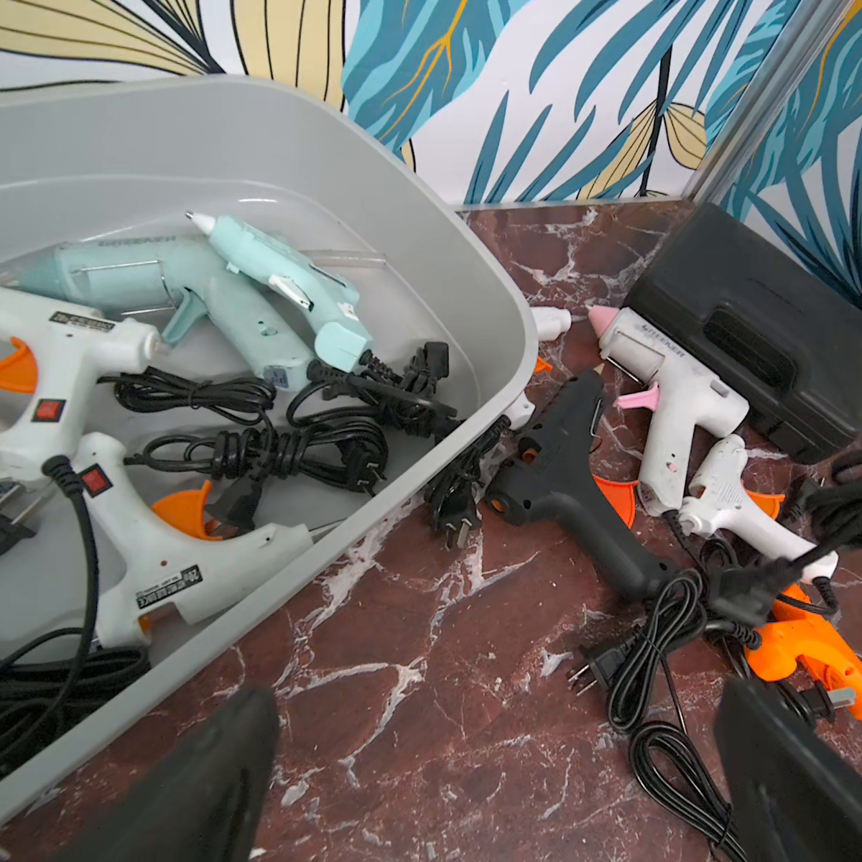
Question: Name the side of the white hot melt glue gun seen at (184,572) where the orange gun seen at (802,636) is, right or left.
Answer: Right

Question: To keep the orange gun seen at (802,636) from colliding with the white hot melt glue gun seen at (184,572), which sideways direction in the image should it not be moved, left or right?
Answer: Left

